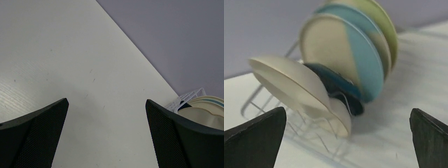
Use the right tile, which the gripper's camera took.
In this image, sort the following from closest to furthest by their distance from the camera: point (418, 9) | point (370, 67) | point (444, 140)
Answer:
point (444, 140), point (370, 67), point (418, 9)

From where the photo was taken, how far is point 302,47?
0.471 metres

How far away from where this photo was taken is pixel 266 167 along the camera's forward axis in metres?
0.123

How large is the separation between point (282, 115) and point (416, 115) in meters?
0.087

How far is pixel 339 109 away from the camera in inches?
14.19

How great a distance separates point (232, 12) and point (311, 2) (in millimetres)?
189

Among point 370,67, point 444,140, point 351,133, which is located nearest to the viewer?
point 444,140

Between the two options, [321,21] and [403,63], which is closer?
[321,21]

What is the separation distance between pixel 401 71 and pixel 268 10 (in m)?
0.348

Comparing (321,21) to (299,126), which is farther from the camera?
(299,126)

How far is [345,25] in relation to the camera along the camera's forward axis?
37.9 cm

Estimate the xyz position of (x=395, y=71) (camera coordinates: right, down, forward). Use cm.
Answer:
(14.4, -3.1, 51.6)

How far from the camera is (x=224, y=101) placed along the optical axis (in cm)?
65.6

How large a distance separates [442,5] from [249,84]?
1.906ft

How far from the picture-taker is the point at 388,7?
21.26 inches

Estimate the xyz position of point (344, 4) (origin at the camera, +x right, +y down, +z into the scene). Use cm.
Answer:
(1.6, -14.0, 38.5)

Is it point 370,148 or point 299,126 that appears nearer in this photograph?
point 370,148

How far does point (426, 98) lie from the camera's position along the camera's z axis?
44.8 cm

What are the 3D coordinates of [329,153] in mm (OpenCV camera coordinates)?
(-14, 145, 457)

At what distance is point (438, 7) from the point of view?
54.3 cm

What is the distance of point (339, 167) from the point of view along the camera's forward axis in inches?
17.03

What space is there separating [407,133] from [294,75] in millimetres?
254

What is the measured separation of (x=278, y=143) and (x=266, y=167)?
0.80 inches
